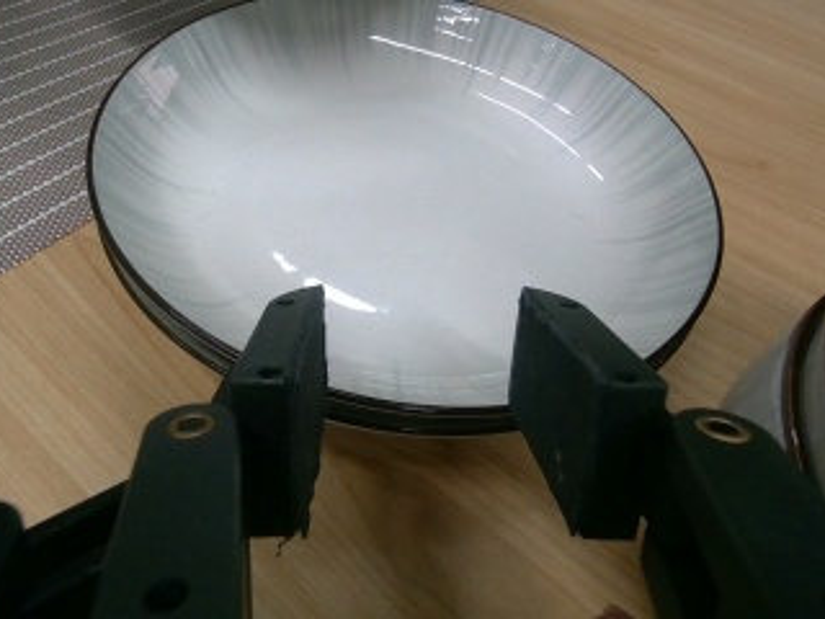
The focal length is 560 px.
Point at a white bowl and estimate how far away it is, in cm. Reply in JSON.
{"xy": [388, 148], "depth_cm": 20.4}
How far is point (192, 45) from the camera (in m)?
0.186
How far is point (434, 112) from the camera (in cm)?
21.5
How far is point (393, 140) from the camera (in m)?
0.206
